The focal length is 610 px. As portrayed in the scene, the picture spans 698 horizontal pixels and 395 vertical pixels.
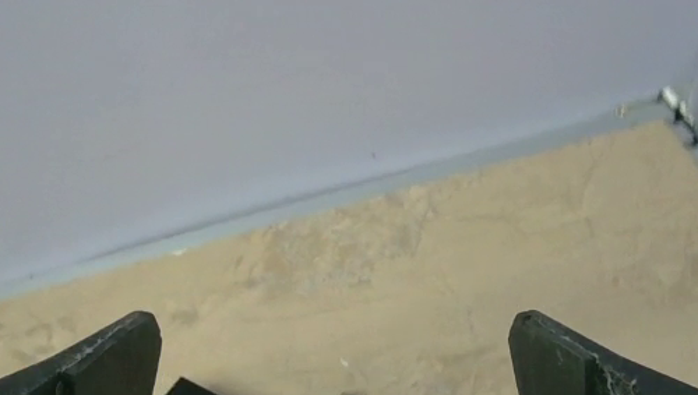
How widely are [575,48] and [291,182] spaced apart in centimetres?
24.7

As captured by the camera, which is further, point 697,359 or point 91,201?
point 91,201

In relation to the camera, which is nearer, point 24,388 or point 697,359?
point 24,388

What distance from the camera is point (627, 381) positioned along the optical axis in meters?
0.094

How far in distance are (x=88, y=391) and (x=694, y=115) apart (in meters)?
0.536

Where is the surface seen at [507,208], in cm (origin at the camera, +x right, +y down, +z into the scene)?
(12.0, 0.9, 46.3)

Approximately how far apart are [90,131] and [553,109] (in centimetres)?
36.6

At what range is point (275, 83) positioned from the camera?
17.70 inches

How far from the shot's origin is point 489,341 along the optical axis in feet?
1.279

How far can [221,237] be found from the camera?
504mm

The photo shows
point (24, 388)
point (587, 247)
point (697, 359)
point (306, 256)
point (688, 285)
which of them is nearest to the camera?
point (24, 388)

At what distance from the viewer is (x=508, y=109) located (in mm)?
505

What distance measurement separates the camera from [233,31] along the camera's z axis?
1.365 feet

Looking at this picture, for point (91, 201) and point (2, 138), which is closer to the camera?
point (2, 138)

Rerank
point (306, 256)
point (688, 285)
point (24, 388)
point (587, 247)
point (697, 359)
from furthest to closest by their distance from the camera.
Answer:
point (306, 256) > point (587, 247) > point (688, 285) > point (697, 359) > point (24, 388)

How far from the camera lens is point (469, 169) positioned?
499 millimetres

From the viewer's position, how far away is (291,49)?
43.4cm

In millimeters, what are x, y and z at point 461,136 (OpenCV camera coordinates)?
(94, -50, 517)

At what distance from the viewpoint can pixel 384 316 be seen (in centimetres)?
42.0

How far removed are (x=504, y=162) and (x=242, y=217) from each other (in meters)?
0.222

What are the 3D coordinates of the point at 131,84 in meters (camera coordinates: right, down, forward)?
(-0.152, -0.078, 0.430)

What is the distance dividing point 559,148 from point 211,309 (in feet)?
0.995

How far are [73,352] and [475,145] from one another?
0.443 meters
